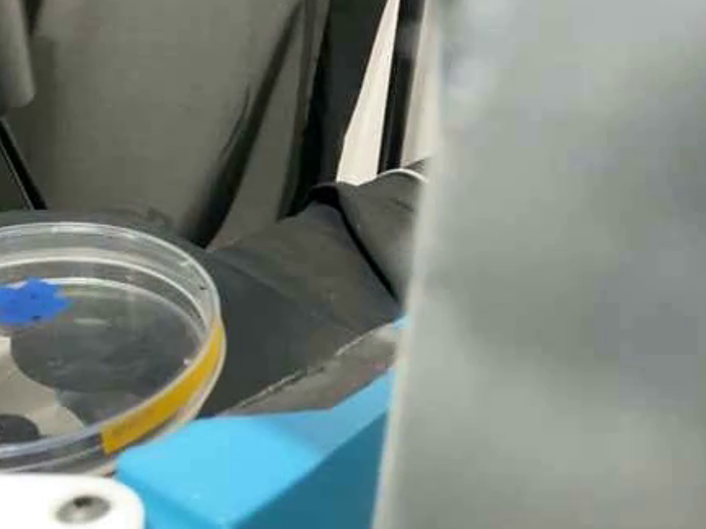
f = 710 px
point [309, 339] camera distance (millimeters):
207
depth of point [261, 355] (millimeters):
196
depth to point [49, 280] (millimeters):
212
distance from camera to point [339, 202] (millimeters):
720
